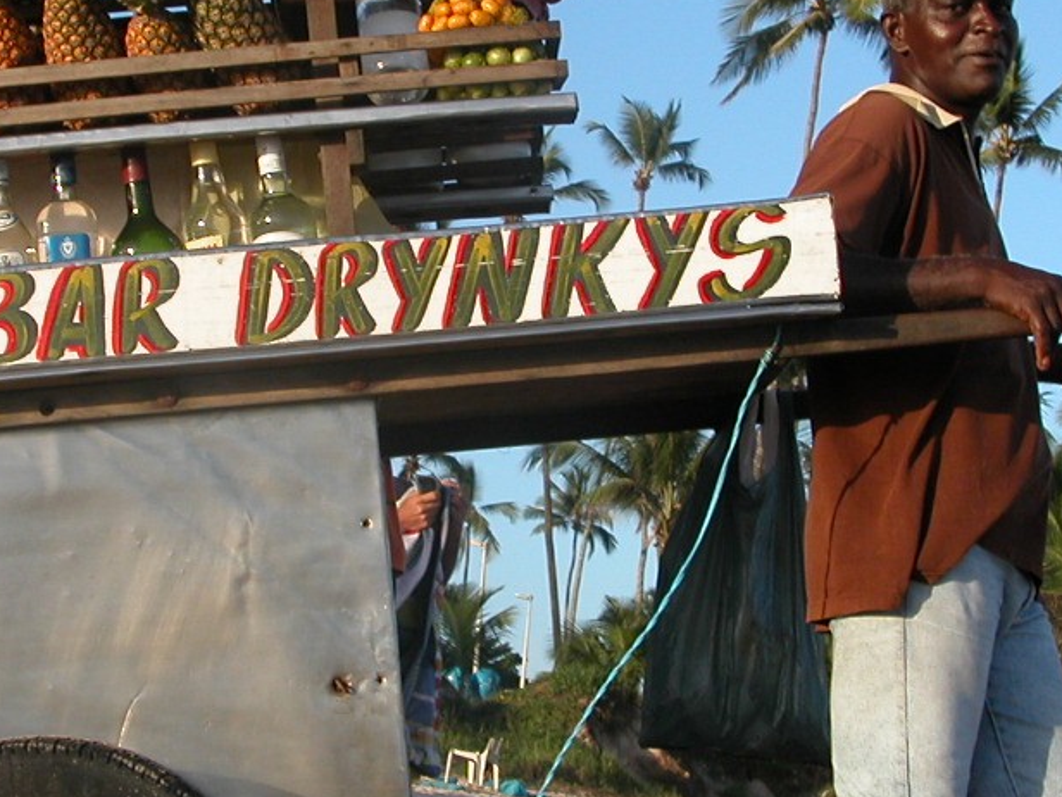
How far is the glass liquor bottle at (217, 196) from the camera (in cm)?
428.9
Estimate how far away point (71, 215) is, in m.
4.293
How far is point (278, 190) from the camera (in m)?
4.148
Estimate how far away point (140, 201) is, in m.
4.242
